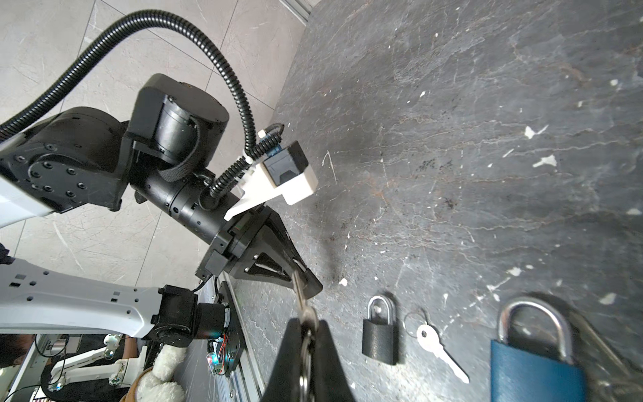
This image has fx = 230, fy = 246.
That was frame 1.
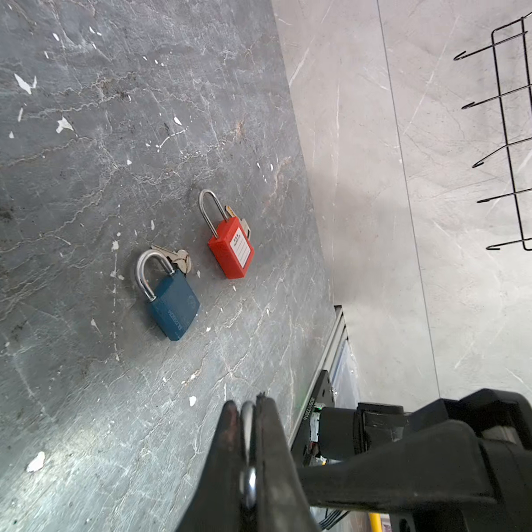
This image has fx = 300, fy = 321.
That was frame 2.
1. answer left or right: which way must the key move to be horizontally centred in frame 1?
Left.
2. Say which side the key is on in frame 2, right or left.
Left.
